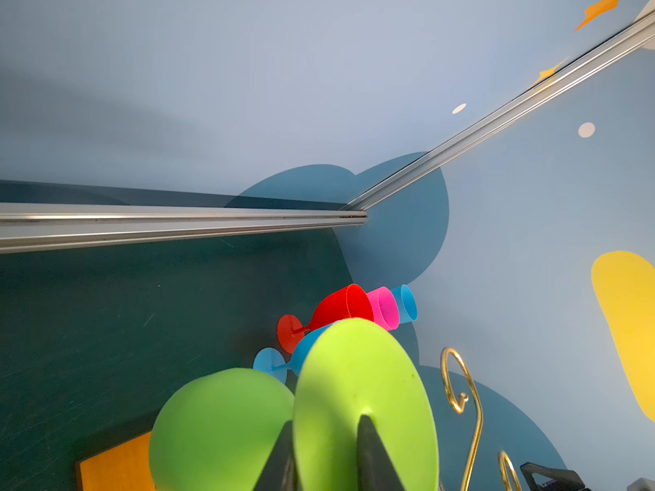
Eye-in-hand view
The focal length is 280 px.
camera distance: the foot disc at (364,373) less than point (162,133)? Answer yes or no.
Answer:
yes
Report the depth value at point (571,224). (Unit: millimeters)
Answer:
588 mm
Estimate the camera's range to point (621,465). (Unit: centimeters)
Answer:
56.8 cm
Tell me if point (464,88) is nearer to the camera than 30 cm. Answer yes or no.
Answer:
no
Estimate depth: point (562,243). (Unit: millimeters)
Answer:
596 mm
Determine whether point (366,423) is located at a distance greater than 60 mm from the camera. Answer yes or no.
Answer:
yes
